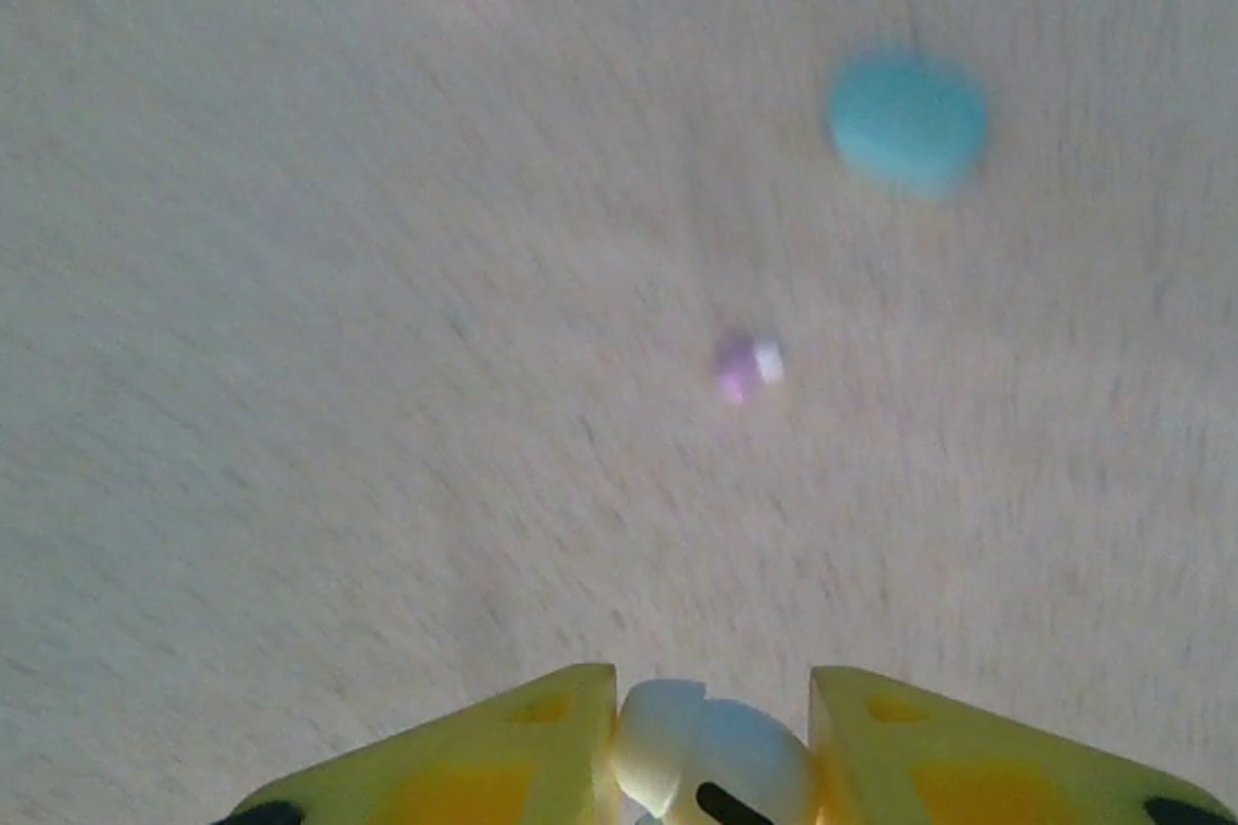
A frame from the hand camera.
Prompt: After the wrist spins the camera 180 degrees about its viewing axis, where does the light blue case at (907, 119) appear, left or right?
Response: left

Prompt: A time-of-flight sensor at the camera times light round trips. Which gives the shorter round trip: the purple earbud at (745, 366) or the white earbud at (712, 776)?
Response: the white earbud

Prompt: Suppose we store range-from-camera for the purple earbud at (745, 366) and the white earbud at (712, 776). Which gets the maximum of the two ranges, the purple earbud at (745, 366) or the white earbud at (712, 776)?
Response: the purple earbud

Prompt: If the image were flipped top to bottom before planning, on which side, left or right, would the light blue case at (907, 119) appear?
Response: right

